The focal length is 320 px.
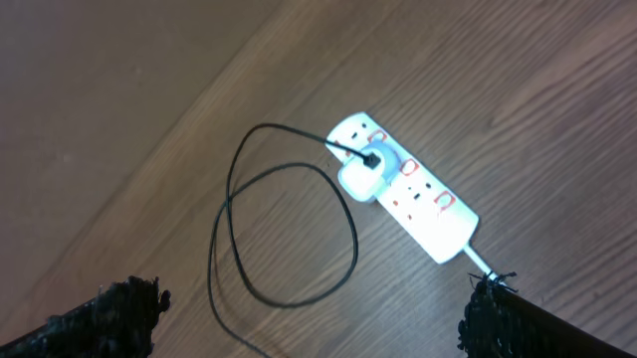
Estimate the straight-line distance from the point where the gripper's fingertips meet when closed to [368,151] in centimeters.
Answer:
27.9

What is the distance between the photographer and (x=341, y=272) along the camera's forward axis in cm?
40.9

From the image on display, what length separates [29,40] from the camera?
381 millimetres

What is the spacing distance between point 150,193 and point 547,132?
60.2 centimetres

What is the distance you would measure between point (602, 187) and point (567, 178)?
0.094ft

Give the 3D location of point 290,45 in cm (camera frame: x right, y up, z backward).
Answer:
(-4.0, 20.9, -50.9)

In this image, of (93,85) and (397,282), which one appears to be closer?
(397,282)

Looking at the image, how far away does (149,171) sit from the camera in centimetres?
59.5

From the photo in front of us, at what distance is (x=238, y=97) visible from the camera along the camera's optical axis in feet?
1.752

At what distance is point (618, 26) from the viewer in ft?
1.089

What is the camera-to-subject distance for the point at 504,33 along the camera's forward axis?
37.7 cm

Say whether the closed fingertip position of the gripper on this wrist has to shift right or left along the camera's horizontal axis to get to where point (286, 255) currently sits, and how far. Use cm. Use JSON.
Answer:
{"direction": "left", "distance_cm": 4.0}

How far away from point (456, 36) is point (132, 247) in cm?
61.5

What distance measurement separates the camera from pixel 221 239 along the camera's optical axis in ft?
1.631

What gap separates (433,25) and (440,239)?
0.895ft

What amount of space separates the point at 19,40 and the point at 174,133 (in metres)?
0.242

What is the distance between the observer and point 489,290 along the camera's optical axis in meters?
0.086

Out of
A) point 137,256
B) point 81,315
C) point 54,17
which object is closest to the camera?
point 81,315

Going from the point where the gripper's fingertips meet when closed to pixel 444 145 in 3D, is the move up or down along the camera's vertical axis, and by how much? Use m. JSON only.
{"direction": "up", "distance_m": 0.073}

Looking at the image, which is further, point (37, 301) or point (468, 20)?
point (37, 301)

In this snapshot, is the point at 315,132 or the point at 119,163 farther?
the point at 119,163

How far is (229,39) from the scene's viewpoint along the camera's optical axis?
52.9 cm

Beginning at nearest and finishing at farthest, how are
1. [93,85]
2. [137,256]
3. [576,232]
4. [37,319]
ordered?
[576,232]
[93,85]
[137,256]
[37,319]

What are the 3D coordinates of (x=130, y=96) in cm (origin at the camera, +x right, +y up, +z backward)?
(-29.0, 12.7, -50.4)

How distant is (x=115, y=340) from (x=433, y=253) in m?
0.323

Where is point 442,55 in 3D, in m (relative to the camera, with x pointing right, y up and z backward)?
(0.159, 0.154, -0.403)

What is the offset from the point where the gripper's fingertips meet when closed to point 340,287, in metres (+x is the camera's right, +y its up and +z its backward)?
(0.032, -0.104, -0.311)
